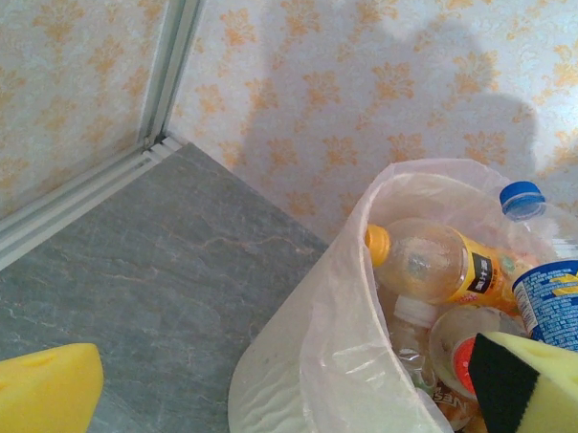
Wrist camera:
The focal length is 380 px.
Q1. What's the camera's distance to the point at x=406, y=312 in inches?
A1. Looks like 11.9 in.

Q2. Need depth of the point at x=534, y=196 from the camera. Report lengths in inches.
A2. The point at x=534, y=196 sits about 12.3 in away.

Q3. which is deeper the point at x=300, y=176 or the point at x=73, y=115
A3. The point at x=300, y=176 is more distant.

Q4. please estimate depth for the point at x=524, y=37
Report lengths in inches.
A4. About 15.6 in.

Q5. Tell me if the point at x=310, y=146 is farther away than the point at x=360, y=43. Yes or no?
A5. Yes.

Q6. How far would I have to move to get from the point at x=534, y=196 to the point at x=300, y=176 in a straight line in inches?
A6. Approximately 13.8 in.

